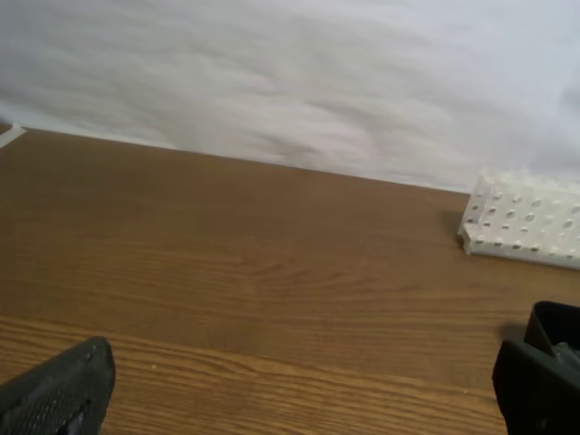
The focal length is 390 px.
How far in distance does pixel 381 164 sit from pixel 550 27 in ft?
0.934

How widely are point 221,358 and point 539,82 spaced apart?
1.808ft

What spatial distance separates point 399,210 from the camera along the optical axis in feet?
1.802

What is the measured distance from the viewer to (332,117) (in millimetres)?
597

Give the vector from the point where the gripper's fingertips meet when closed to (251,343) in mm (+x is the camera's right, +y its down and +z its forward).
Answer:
(-34, 67, 223)

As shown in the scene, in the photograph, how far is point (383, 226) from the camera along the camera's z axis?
0.507 metres

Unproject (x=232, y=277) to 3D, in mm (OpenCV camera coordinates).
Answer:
(-56, 59, 389)

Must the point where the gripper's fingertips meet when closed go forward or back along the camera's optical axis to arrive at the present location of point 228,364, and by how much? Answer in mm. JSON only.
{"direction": "forward", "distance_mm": 204}

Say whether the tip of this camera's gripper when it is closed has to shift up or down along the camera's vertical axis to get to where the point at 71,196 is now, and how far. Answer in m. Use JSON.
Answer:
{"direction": "up", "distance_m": 0.062}

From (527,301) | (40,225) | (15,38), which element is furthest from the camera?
(15,38)

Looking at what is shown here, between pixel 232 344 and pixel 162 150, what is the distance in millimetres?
428

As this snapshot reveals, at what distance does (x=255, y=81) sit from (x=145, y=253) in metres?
0.313

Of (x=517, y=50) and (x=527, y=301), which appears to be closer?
(x=527, y=301)

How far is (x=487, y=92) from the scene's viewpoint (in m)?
0.550

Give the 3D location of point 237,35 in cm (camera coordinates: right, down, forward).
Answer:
(-7.4, -25.8, 55.6)

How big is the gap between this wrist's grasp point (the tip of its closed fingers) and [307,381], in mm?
216

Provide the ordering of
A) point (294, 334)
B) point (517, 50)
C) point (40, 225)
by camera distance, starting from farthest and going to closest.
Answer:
point (517, 50) → point (40, 225) → point (294, 334)

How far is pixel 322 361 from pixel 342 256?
0.151m

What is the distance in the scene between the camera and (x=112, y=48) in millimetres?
589

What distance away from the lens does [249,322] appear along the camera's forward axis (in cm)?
34.0

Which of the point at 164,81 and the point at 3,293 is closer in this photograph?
the point at 3,293

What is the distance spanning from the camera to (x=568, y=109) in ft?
1.792

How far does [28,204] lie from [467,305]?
501 millimetres

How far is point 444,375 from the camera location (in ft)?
1.017

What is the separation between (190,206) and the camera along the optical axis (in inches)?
19.70

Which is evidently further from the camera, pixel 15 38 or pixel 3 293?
pixel 15 38

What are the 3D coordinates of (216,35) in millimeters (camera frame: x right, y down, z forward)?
(-104, -259, 560)
